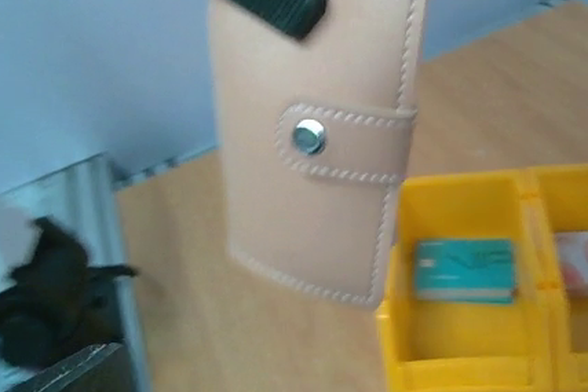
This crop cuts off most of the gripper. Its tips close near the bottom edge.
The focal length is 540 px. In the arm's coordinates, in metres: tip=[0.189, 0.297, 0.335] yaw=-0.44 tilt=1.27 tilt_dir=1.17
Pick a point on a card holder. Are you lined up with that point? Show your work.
Card holder: at (316, 113)
Spot straight below the gripper: below the picture
Offset right in the picture ~ -0.018 m
Offset up in the picture ~ 0.080 m
Picture right, in the arm's axes = (cos(yaw), sin(yaw)) = (cos(-0.44), sin(-0.44)) = (0.905, -0.426)
Picture up, in the arm's axes = (-sin(yaw), cos(yaw)) = (0.426, 0.905)
Move = offset right * picture right + offset up * picture up = -0.018 * (0.905, -0.426) + 0.080 * (0.426, 0.905) = (0.018, 0.080) m
Target = tip + move = (0.189, 0.297) + (0.018, 0.080) = (0.207, 0.377) m
Length of the move = sqrt(0.018**2 + 0.080**2) = 0.082 m
Lined up (within 0.02 m)? 0.082 >= 0.02, so no
